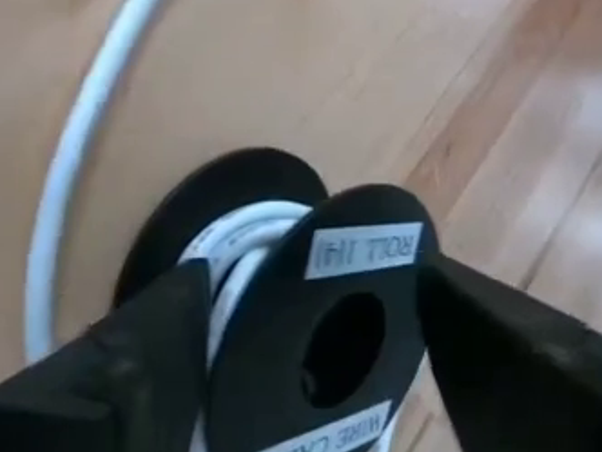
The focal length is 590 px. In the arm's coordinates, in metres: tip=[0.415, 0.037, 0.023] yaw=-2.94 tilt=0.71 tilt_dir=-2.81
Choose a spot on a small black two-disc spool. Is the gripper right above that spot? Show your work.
Small black two-disc spool: pixel (316, 343)
Where the gripper would land: (307, 277)
Offset right in the picture ~ 0.004 m
Offset up in the picture ~ -0.016 m
Picture right, in the arm's axes = (cos(yaw), sin(yaw)) = (cos(-2.94), sin(-2.94)) = (-0.980, -0.200)
Picture up, in the arm's axes = (-sin(yaw), cos(yaw)) = (0.200, -0.980)
Move = offset right * picture right + offset up * picture up = 0.004 * (-0.980, -0.200) + (-0.016) * (0.200, -0.980) = (-0.007, 0.015) m
Goal = tip + move = (0.415, 0.037) + (-0.007, 0.015) = (0.408, 0.052) m
Distance to move = sqrt((-0.007)**2 + 0.015**2) = 0.017 m
Lined up (within 0.02 m)? 0.017 < 0.02, so yes
